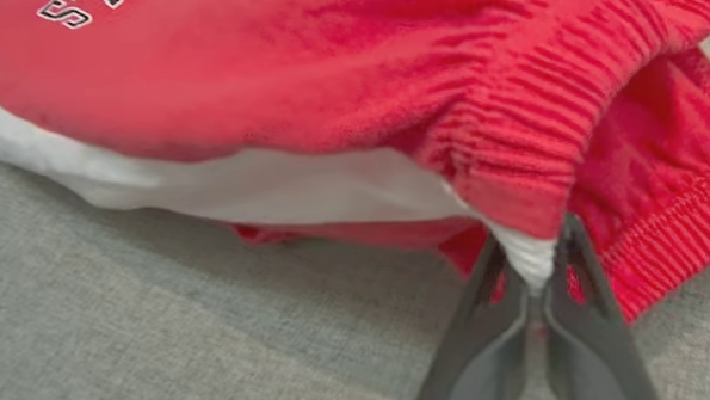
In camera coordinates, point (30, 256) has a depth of 8.0 inches.
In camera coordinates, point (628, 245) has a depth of 4.8 inches.
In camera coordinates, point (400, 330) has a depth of 5.9 inches.
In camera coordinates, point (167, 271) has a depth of 7.2 inches.
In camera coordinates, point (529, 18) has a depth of 3.8 inches.
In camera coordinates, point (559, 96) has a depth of 3.4 inches.
